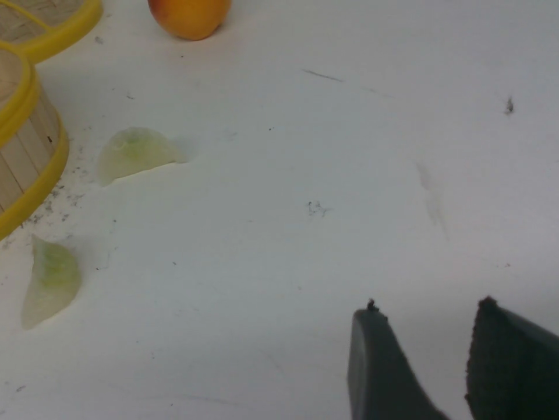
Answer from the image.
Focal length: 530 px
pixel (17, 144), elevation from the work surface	5 centimetres.
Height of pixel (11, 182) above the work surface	3 centimetres.
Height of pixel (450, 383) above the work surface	0 centimetres.
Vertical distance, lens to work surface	22 centimetres.
